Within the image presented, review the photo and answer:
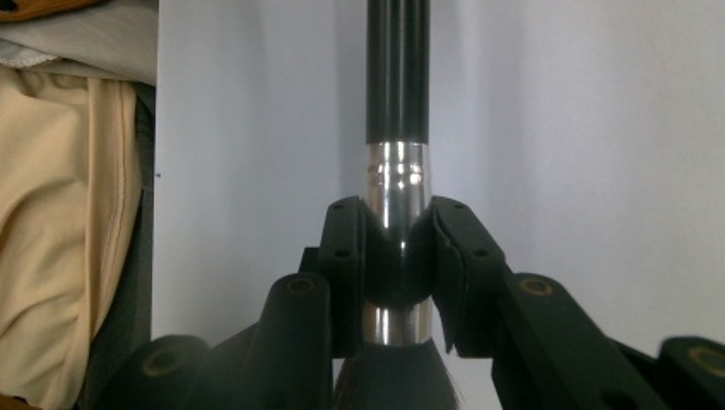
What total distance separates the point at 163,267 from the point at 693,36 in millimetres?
260

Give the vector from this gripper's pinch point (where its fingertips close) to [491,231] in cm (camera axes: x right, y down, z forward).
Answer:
(4.9, 0.6, 5.2)

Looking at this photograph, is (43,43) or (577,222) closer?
(577,222)

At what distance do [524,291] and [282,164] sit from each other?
13.4 centimetres

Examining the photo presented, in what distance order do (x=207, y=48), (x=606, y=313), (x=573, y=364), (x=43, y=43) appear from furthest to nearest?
(x=43, y=43) → (x=207, y=48) → (x=606, y=313) → (x=573, y=364)

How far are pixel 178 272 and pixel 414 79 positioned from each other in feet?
0.505

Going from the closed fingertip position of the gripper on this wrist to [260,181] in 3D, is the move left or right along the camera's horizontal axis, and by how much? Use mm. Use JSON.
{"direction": "left", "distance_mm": 57}

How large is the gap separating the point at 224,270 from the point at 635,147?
192 millimetres

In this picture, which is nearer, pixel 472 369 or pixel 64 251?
pixel 472 369

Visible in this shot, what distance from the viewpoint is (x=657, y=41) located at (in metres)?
0.159

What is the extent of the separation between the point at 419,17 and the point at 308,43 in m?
0.111

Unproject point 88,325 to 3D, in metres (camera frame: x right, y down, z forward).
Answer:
(-0.175, 0.078, 0.235)

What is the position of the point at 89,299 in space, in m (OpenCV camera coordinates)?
(-0.172, 0.061, 0.233)

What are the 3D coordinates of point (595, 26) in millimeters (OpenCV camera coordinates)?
(103, -78, 162)

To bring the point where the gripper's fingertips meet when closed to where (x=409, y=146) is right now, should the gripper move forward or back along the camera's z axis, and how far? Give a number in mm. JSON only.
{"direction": "back", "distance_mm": 34}

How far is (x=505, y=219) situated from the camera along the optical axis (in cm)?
16.4

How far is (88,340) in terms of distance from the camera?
0.238m

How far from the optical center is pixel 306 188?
174 millimetres

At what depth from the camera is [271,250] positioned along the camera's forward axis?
0.175m

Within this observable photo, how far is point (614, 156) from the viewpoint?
159 millimetres

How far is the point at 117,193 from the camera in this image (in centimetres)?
23.7

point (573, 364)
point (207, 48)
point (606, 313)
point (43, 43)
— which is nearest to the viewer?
point (573, 364)

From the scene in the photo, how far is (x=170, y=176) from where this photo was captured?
7.14 inches

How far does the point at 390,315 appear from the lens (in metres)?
0.085

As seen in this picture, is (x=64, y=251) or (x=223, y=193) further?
(x=64, y=251)

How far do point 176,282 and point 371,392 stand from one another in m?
0.138

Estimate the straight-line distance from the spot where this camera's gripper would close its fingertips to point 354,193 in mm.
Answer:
62
